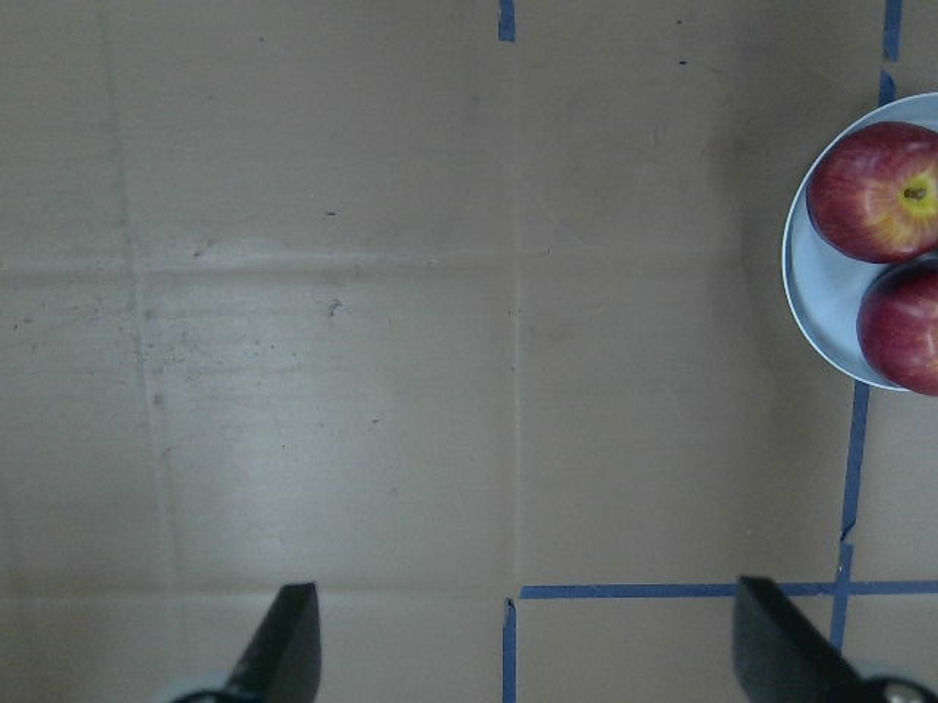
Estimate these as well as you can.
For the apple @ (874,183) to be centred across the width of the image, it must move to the left.
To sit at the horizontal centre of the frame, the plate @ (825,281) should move left.
